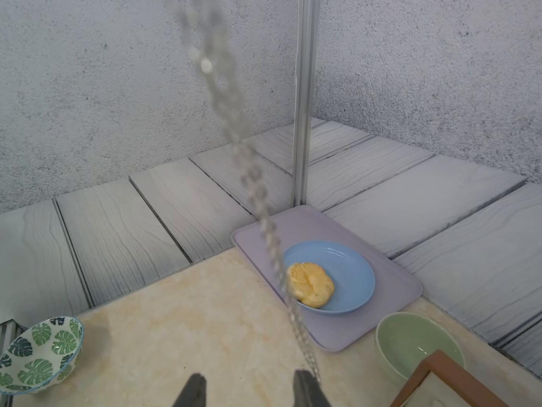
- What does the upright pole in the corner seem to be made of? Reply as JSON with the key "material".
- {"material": "metal"}
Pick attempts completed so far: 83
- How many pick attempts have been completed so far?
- So far, 83 pick attempts have been completed.
- How far into the scene is the green bowl at (x=409, y=342), counting from the camera?
- Looks like 16.7 inches.
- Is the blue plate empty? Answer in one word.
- No
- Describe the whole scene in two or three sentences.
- A beige marbled tabletop stands in a corner with speckled grey walls above pale wood-look planks. On it are a lilac tray holding a blue plate with a yellowish, bread-like item, a plain light green bowl and a white bowl with a green leaf pattern. A blurry beaded chain hangs across the view, and the dark tips of a gripper show at the bottom edge.
